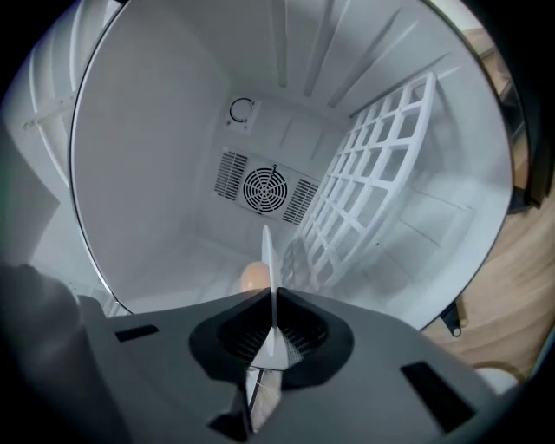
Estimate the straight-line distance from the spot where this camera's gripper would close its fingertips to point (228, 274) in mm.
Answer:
182

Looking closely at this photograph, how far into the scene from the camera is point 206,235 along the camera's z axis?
28.5cm

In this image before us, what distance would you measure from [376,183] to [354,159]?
0.213 ft

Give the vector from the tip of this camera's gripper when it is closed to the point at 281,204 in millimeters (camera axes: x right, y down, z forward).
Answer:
(15, -89, 137)

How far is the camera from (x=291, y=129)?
192 millimetres

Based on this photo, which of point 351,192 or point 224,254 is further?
point 224,254

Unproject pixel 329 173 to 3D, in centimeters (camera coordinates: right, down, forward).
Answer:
(8.3, -8.0, 19.3)

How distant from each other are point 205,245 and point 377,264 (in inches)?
14.75

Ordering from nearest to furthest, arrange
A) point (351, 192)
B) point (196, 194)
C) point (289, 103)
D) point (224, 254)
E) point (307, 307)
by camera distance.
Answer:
point (307, 307) < point (351, 192) < point (289, 103) < point (196, 194) < point (224, 254)

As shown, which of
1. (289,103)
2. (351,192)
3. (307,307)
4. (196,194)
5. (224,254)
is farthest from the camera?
(224,254)

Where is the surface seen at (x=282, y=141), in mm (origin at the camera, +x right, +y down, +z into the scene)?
(8, -139, 202)

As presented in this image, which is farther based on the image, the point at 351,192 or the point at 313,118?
the point at 313,118

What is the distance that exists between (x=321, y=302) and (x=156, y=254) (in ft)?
0.843

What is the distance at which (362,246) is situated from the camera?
0.265 ft

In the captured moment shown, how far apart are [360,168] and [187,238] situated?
1.112ft

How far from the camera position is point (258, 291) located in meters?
0.097

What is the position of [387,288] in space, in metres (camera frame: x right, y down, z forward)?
(0.192, 0.114, 0.174)

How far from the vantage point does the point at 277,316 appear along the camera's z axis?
0.098 m

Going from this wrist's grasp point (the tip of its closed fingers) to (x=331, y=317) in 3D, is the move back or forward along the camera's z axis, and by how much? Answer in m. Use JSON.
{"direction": "back", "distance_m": 0.048}

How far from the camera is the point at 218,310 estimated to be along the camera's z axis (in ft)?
0.206

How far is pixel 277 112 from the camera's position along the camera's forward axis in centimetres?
18.1

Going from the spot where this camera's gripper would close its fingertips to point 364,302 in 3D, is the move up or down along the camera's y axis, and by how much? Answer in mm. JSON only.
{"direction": "down", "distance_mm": 102}

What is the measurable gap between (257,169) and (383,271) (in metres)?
0.298

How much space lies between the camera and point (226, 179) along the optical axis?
0.233 m

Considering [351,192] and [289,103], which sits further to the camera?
[289,103]

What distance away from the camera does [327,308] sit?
0.067m

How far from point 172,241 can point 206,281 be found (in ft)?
0.343
